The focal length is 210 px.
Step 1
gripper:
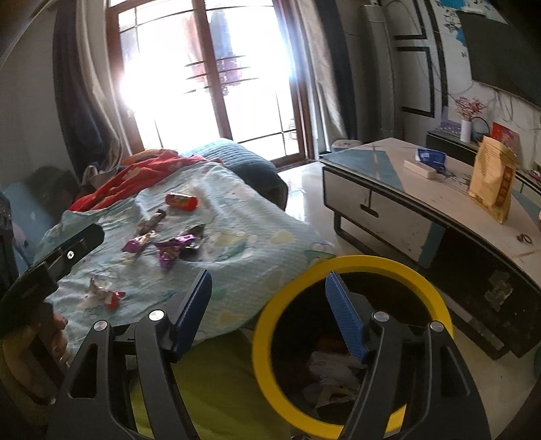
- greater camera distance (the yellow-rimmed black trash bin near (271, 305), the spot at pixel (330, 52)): The spot at pixel (330, 52)
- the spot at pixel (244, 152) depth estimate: 4 feet
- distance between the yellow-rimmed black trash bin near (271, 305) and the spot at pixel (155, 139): 6 feet
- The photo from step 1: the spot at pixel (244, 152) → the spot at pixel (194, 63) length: 4 feet
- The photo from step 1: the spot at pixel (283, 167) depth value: 7 feet
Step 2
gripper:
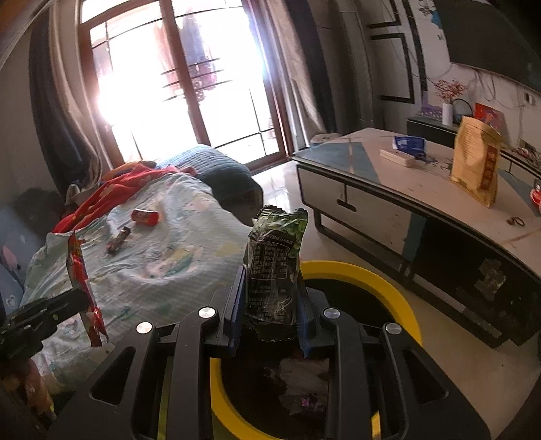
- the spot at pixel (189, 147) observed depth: 5 feet
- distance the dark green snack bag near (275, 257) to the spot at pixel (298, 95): 7 feet
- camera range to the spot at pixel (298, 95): 6 feet
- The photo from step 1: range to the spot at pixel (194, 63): 4 feet
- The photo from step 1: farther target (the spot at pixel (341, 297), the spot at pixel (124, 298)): The spot at pixel (124, 298)
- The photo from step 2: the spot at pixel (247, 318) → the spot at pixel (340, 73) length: 8 feet
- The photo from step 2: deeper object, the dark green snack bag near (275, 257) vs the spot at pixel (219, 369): The spot at pixel (219, 369)
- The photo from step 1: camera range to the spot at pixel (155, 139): 5 feet
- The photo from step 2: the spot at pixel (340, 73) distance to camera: 5 feet
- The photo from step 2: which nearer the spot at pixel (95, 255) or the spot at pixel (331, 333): The spot at pixel (331, 333)
